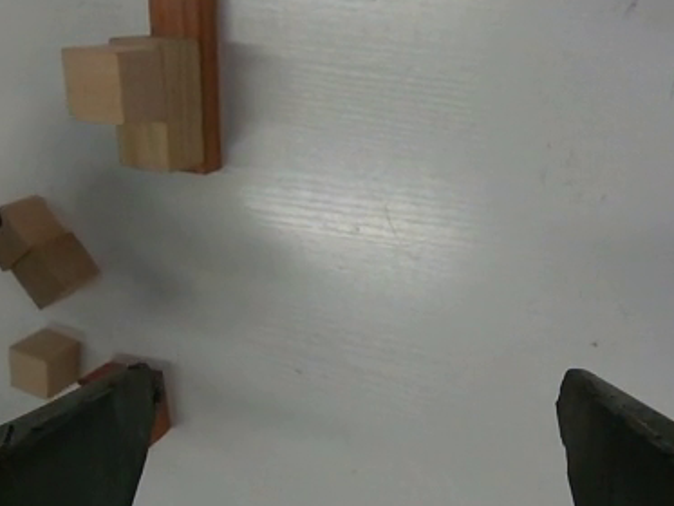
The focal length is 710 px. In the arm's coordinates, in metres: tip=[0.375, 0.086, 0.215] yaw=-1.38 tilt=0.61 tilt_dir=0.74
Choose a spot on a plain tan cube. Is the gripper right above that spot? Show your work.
Plain tan cube: pixel (46, 360)
Spot straight below the gripper: (524, 189)
Error right in the picture ≈ -0.280 m
Error up in the picture ≈ -0.121 m
Picture right, in the arm's axes = (cos(yaw), sin(yaw)) = (cos(-1.38), sin(-1.38)) = (0.190, -0.982)
Picture up, in the arm's axes = (-sin(yaw), cos(yaw)) = (0.982, 0.190)
Move = error right * picture right + error up * picture up = -0.280 * (0.190, -0.982) + (-0.121) * (0.982, 0.190) = (-0.172, 0.252) m
New position = tip + move = (0.375, 0.086) + (-0.172, 0.252) = (0.203, 0.338) m
Length of the move = sqrt((-0.172)^2 + 0.252^2) = 0.305 m
Lined up (within 0.02 m)? 0.305 >= 0.02, so no
